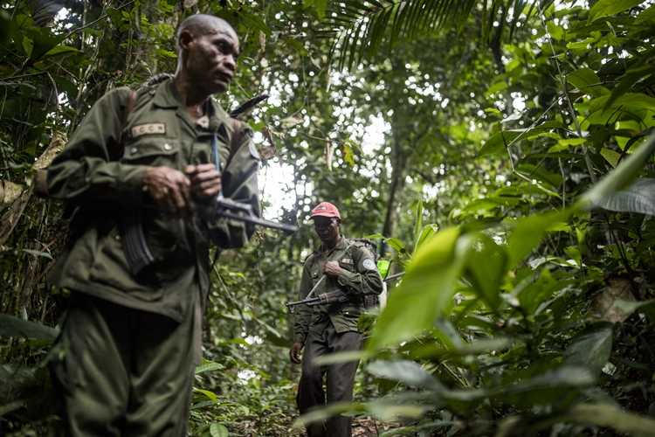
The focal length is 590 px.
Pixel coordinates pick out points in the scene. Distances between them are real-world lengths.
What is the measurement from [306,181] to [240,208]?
6.51 metres

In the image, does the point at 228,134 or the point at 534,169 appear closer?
the point at 228,134

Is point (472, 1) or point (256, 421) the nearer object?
point (472, 1)

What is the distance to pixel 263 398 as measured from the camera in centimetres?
604

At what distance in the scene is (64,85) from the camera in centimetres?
315

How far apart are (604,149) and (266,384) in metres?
6.58

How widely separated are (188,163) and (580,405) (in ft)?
4.84

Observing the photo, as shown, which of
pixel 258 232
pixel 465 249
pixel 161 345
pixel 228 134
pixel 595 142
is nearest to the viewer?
pixel 465 249

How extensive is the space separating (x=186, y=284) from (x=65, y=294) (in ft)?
1.38

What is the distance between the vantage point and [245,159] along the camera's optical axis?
2.24m

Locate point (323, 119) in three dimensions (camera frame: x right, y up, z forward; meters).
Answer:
(-0.06, 1.46, 8.65)

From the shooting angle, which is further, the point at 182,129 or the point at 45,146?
the point at 45,146

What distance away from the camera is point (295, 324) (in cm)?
537

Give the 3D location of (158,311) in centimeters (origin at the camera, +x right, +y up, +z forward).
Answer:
(-54, -30, 187)

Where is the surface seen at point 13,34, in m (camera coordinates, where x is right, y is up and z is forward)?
(-1.37, 0.80, 2.57)

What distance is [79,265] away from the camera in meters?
1.87

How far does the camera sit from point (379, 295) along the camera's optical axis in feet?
17.3

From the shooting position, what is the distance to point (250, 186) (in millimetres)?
2205

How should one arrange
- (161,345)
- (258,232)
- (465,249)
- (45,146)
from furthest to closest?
(258,232), (45,146), (161,345), (465,249)

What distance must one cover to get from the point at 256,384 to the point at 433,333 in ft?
15.6

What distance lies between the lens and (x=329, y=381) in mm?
4707

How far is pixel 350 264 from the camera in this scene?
518 centimetres

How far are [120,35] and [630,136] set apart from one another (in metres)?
3.17
